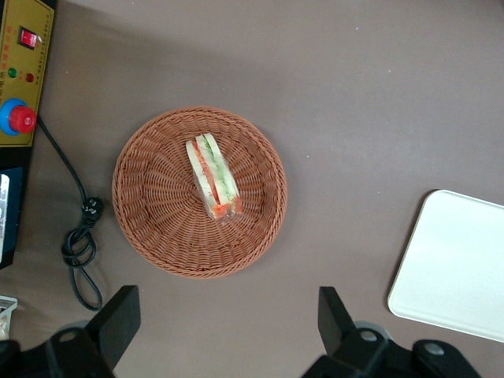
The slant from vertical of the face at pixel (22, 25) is 3 degrees.
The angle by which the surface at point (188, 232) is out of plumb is 88 degrees.
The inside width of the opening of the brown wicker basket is 27.5 cm.
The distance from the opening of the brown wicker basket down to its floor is 4.3 cm.
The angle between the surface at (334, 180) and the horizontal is 0 degrees.
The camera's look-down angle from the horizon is 82 degrees.
